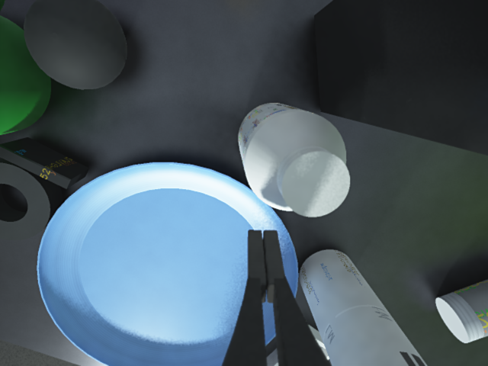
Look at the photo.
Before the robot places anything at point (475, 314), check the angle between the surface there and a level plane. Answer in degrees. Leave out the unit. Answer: 45
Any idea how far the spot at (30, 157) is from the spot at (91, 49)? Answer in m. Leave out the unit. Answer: 0.10
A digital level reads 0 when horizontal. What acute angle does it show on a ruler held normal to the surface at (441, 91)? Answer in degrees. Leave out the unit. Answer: 0
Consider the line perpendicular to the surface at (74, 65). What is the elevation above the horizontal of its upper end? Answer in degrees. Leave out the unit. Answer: 54
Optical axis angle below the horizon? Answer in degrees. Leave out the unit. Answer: 71
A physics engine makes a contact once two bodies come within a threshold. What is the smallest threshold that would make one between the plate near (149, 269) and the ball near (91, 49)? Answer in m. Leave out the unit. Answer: 0.06
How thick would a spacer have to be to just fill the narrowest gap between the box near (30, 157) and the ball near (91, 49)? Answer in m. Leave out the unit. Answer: 0.06
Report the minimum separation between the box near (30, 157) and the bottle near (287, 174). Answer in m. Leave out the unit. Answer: 0.12
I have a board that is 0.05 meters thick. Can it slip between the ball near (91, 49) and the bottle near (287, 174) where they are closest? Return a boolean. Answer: true
